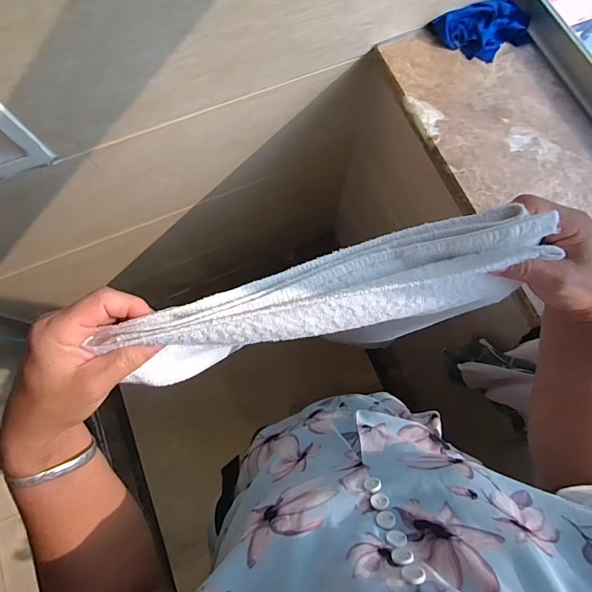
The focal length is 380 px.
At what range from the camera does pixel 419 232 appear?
0.948ft

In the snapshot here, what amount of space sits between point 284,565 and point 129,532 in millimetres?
198

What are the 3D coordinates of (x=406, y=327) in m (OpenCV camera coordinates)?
(0.166, 0.047, 0.570)

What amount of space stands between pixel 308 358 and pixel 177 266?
66.1cm

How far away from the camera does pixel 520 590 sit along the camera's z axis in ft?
0.682

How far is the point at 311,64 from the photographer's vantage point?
73.0 centimetres

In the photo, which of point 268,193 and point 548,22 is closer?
point 548,22

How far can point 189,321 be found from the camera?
0.903 ft

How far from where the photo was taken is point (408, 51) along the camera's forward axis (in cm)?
74.4

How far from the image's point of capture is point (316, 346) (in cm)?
161.5

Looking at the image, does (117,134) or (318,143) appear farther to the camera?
(318,143)

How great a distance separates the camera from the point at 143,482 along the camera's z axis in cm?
175.1

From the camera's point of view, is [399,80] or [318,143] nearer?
[399,80]

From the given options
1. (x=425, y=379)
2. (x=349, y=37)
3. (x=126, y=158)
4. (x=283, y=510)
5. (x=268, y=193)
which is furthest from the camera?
(x=268, y=193)

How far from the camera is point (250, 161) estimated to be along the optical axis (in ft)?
4.533

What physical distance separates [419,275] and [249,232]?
135.4cm

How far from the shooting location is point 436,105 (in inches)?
28.10

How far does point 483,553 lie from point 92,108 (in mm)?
809

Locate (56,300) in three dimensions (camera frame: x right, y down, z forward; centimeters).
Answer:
(-93.0, 1.6, 147.9)

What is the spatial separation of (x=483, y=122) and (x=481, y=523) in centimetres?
69.7

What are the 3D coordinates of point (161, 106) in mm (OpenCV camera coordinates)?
(-257, -363, 709)

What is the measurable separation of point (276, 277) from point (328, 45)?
630 millimetres

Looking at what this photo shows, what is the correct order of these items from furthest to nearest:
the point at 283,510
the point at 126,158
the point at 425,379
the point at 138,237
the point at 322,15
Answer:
the point at 425,379
the point at 138,237
the point at 126,158
the point at 322,15
the point at 283,510
